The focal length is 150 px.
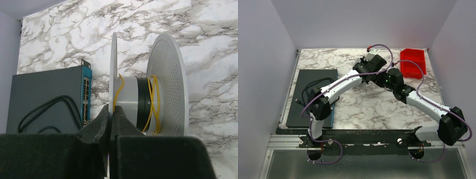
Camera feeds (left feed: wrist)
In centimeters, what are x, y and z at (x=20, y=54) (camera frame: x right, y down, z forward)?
(-38.8, -14.4, 56.3)

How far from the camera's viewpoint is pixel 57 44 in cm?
49.6

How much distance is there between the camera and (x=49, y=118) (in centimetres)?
40.6

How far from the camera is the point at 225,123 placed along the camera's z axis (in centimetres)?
29.1

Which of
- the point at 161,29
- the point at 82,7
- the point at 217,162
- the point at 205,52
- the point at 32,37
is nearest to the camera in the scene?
the point at 217,162

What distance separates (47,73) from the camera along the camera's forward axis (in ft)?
1.41

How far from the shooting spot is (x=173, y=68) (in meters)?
0.15

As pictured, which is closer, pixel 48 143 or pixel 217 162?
pixel 48 143

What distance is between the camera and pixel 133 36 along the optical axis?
39.3cm

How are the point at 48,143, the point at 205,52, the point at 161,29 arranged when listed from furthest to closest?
the point at 161,29 → the point at 205,52 → the point at 48,143

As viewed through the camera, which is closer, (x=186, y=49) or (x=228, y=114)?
(x=228, y=114)

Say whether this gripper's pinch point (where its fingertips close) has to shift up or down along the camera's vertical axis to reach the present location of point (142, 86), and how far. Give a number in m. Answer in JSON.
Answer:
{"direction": "up", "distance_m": 0.025}

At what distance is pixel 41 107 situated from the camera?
1.331ft

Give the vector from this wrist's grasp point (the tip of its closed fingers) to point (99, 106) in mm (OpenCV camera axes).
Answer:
(-50, 23, 253)

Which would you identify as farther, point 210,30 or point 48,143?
point 210,30

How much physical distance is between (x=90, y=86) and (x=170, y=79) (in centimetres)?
30.0

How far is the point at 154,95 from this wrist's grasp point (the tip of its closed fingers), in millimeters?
59

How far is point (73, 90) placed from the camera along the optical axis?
388mm

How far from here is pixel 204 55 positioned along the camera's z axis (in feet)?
1.06

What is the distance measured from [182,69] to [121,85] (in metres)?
0.08

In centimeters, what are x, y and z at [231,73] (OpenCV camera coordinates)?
(23.2, -3.6, 29.8)

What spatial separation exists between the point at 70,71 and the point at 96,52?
0.09 meters

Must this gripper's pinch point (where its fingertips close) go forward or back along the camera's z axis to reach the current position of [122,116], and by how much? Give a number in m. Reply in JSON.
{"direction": "back", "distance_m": 0.041}

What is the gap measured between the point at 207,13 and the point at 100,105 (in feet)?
1.12

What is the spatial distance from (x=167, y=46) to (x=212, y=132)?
0.23m

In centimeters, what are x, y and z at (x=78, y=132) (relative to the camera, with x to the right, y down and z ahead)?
(-2.3, 2.3, 8.0)

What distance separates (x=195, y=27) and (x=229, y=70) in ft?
0.41
